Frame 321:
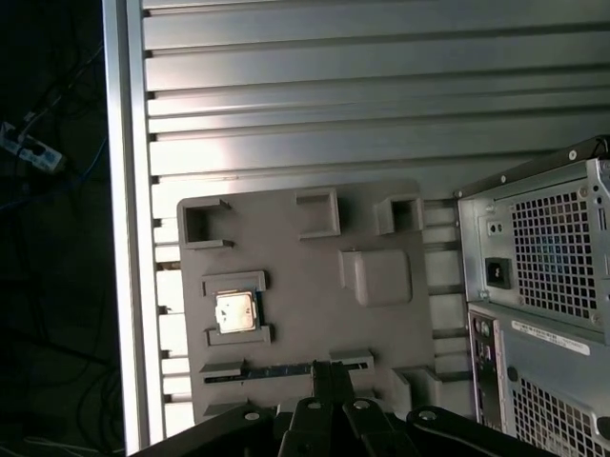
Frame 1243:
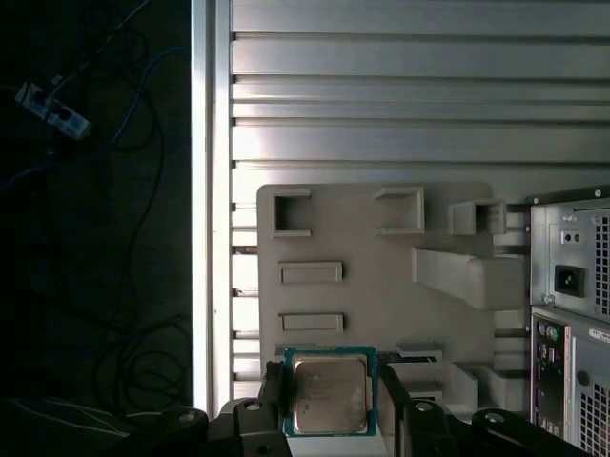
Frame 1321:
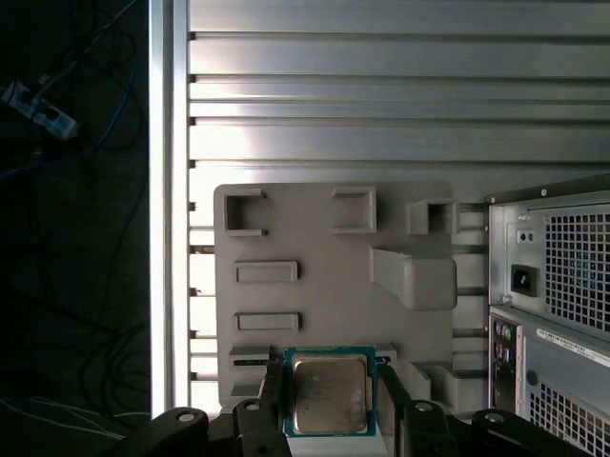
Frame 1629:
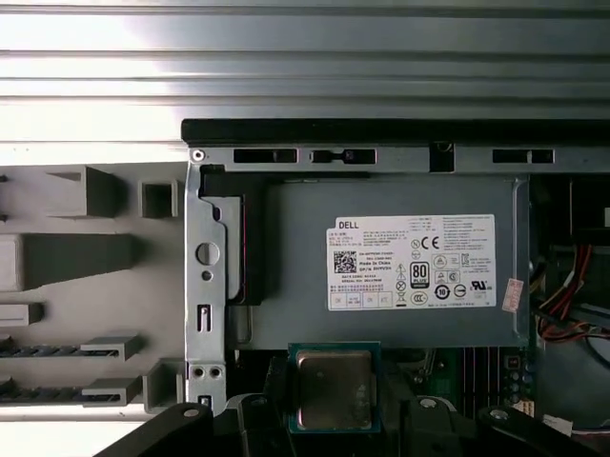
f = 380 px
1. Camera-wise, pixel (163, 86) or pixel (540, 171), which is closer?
pixel (540, 171)
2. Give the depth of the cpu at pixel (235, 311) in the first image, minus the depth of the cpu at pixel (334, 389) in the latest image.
17.4 cm
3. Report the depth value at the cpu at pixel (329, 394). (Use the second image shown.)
15.0 cm
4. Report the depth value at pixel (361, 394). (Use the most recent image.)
14.7 cm
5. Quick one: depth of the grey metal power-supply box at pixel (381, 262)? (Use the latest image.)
17.2 cm
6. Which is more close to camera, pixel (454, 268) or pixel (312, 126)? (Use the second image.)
pixel (454, 268)
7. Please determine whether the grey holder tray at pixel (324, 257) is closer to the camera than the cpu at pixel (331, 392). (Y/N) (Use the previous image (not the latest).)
N
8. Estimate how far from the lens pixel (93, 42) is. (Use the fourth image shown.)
32.9 cm
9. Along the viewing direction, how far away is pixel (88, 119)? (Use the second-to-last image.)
117.0 cm
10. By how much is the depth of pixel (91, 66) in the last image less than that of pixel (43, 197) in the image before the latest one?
83.2 cm
